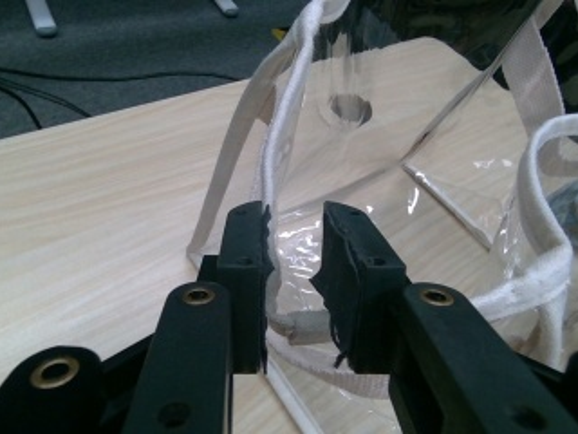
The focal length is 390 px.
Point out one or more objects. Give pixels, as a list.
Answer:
- white edging (279, 136)

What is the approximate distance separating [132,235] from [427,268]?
0.248 meters

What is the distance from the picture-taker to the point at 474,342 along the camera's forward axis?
6.3cm

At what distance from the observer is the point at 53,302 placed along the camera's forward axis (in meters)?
0.254

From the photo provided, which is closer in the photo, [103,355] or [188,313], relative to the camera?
[188,313]

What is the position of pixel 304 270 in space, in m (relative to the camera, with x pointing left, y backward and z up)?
(-0.012, -0.319, -0.043)

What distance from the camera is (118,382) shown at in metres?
0.064

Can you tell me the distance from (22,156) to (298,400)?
0.294 meters

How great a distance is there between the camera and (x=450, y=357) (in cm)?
5.9

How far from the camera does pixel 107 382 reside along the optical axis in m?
0.062

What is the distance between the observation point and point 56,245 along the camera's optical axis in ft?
0.910

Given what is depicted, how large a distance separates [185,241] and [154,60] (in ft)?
4.311

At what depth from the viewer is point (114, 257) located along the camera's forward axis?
11.15 inches

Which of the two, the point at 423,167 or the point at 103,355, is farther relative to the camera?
the point at 423,167

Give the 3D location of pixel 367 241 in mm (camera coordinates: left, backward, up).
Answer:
(-18, -90, -6)

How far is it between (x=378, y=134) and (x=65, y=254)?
13.10 inches

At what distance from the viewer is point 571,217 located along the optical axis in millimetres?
407

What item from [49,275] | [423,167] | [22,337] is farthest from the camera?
[423,167]
